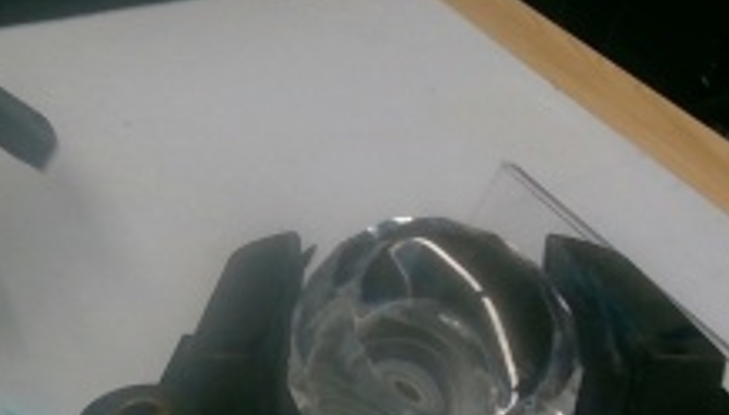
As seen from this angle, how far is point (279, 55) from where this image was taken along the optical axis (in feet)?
1.583

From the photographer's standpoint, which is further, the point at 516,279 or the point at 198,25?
the point at 198,25

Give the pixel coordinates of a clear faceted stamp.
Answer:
(433, 359)

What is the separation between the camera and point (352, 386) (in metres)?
0.088

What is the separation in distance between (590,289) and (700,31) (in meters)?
1.651

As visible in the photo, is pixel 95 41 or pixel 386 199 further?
pixel 95 41

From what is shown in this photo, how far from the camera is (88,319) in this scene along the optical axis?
0.992ft

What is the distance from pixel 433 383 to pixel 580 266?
0.083ft

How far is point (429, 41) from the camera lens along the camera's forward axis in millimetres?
522

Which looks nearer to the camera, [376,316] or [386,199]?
[376,316]

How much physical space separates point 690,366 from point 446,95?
0.408 meters

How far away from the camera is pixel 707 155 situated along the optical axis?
48.7cm

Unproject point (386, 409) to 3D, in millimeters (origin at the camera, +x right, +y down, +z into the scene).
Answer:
(3, 25, 87)

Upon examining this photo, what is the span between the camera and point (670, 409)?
75 millimetres

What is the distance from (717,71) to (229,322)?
182.4 cm

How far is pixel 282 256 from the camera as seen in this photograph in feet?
0.324

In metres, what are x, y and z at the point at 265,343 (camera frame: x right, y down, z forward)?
(-0.011, 0.015, 0.079)

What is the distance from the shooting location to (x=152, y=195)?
1.201ft
